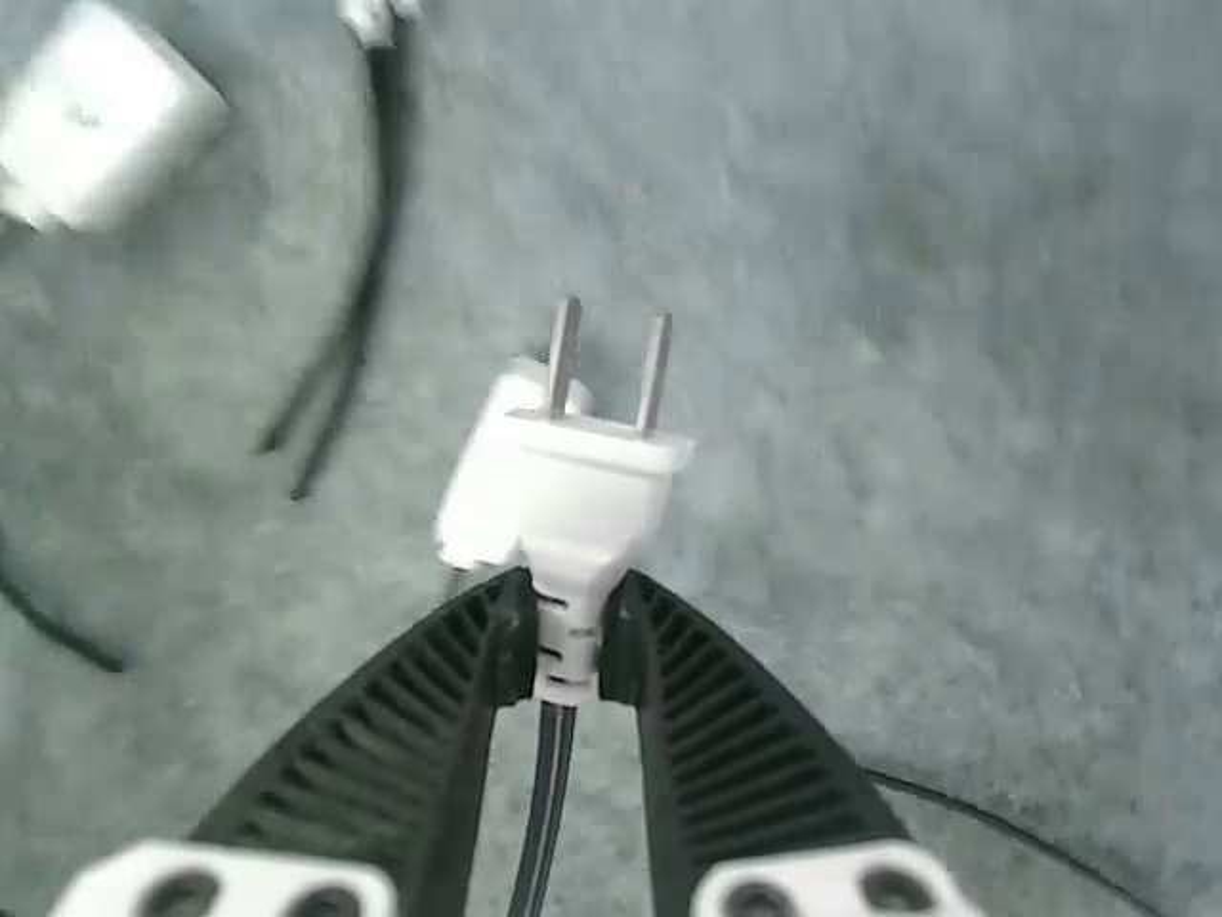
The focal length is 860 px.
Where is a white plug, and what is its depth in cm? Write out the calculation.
Location: (596, 476)
Opposite edges: (518, 473), (655, 527)
Apparent size = sqrt((655 - 518)^2 + (527 - 473)^2) = 147 px
Actual size: about 1.9 cm
Distance from the camera = focal length * actual size / apparent size = 860 * 1.9 / 147 = 11.1 cm
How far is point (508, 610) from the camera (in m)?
0.116
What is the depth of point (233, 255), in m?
0.247
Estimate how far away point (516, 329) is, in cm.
24.6
